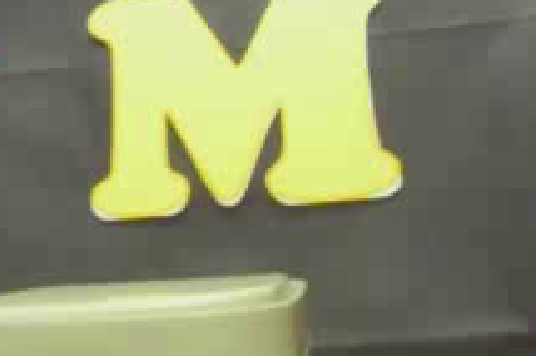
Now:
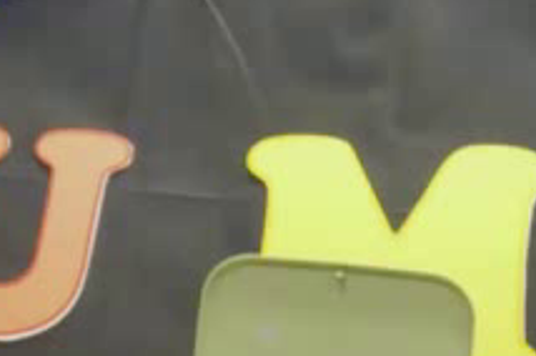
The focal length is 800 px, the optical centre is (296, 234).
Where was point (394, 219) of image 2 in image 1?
[235, 53]
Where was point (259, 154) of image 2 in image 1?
[99, 18]
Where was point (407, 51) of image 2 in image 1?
out of view
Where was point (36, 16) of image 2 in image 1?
out of view
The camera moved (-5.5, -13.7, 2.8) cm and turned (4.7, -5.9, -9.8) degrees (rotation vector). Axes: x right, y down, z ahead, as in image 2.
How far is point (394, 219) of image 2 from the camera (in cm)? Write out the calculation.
Match in image 1: (235, 53)
Lens distortion: too large to triangulate
Depth by eye ~ 87.9 cm
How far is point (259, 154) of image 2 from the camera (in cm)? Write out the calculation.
Match in image 1: (99, 18)
Lens distortion: too large to triangulate
Depth by eye ~ 92.1 cm
